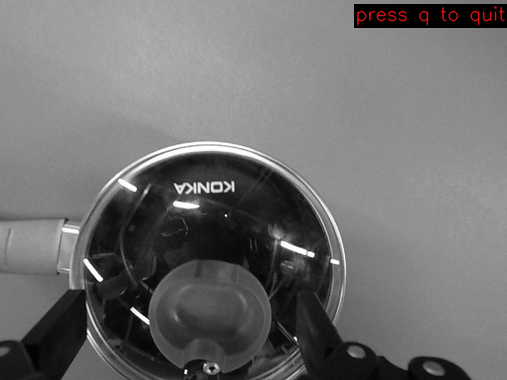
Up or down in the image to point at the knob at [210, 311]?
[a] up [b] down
[b] down
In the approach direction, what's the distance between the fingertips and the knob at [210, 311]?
0.3 in
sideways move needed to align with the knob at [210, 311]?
right: 0.3 in
